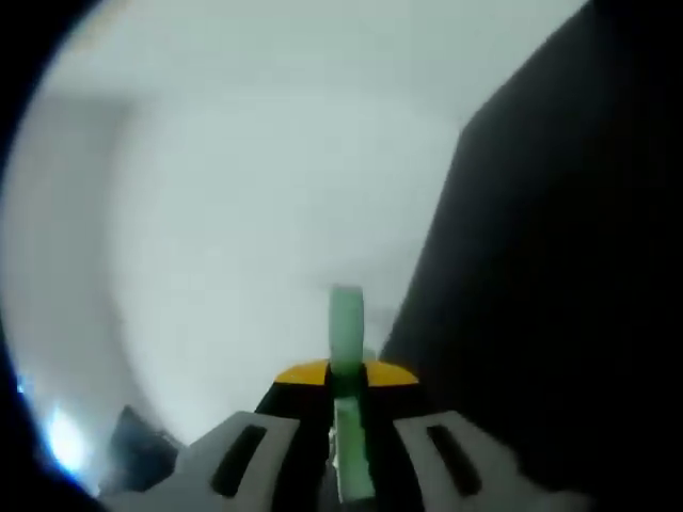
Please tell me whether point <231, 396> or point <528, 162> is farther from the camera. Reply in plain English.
The farther one is point <231, 396>.
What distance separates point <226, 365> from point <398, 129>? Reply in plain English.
Straight line: 1041 millimetres.
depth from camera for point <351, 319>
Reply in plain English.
That's 96 millimetres.
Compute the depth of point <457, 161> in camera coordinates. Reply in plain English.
438 millimetres.
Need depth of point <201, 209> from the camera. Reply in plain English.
I'd estimate 642 millimetres.
